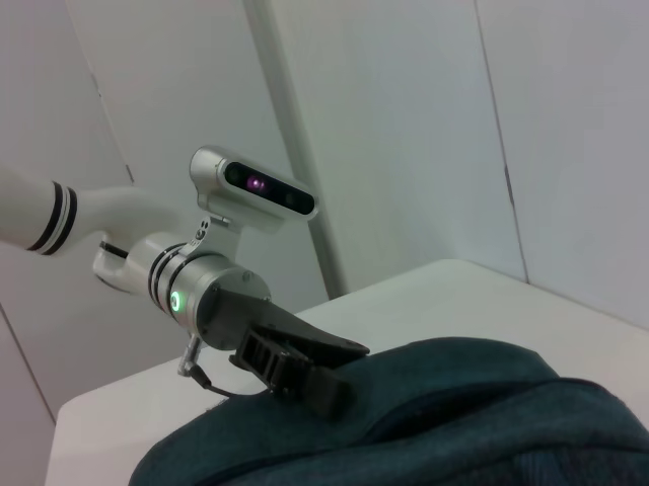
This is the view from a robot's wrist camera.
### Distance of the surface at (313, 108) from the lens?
1212 mm.

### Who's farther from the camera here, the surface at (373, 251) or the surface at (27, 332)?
The surface at (27, 332).

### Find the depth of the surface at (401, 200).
989 mm.

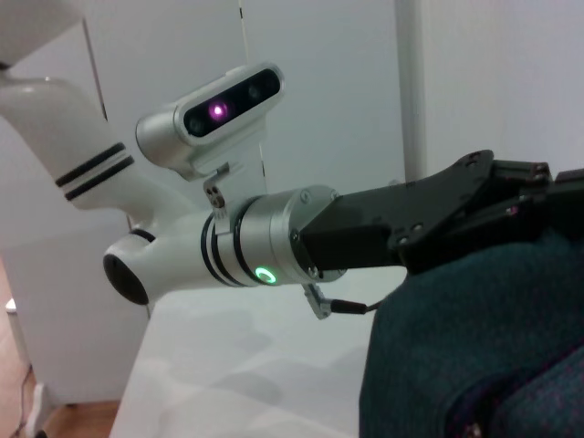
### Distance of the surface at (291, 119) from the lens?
1281 mm.

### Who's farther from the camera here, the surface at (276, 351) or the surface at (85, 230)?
The surface at (85, 230).

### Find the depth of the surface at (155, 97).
1262 mm.

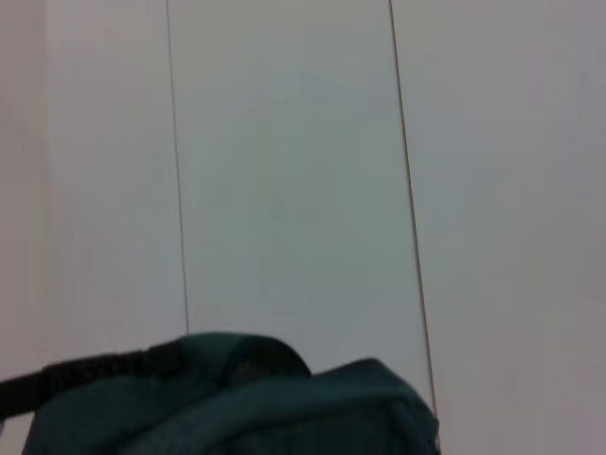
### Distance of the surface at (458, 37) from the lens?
608 mm.

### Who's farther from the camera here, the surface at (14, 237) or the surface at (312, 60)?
The surface at (14, 237).

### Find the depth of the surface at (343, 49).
700 mm.

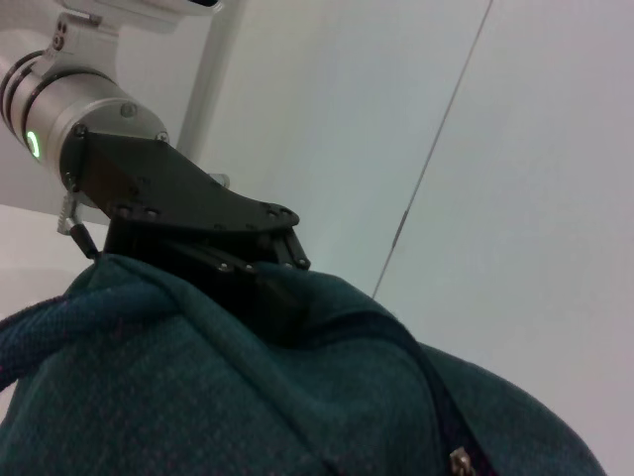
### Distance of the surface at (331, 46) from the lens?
856 mm.

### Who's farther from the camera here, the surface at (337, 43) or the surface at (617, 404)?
The surface at (337, 43).

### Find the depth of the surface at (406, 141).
687 mm.

